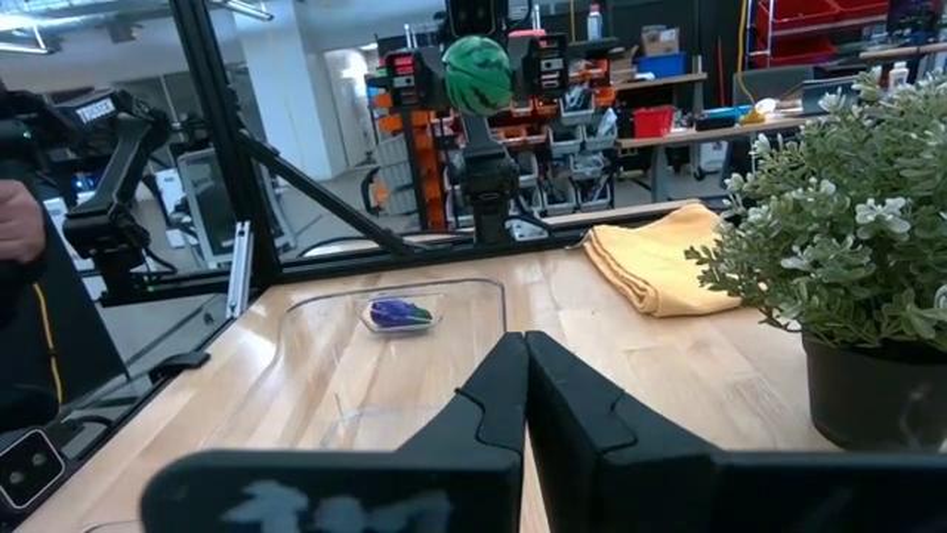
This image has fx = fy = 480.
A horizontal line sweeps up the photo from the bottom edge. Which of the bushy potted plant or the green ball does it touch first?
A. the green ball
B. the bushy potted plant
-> B
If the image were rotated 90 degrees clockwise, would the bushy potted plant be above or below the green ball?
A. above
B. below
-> B
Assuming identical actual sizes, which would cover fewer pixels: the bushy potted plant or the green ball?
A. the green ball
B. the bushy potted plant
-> A
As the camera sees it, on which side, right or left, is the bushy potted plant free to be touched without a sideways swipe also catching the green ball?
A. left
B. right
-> B
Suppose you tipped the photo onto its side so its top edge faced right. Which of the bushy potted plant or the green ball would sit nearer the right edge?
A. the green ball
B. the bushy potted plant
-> A
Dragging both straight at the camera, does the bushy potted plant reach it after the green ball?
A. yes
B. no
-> B
